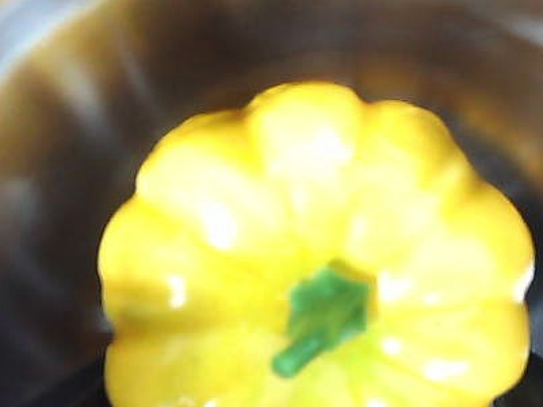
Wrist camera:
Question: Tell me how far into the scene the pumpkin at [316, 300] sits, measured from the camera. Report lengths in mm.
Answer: 90mm

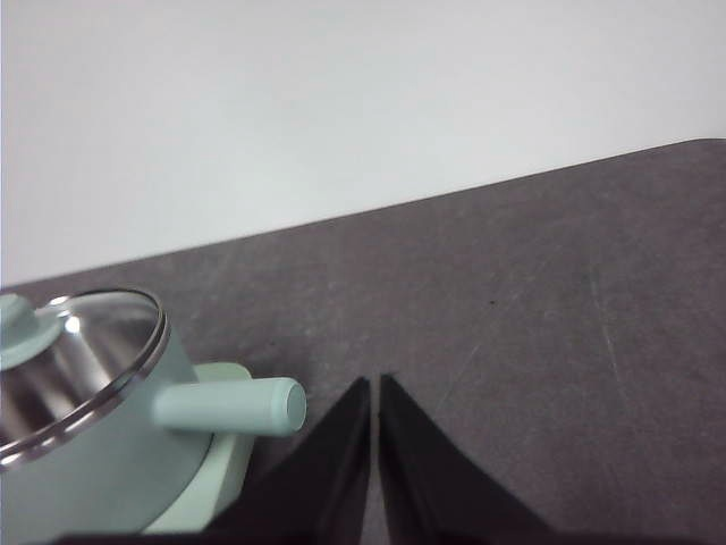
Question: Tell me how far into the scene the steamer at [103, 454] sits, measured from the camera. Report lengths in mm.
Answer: 270mm

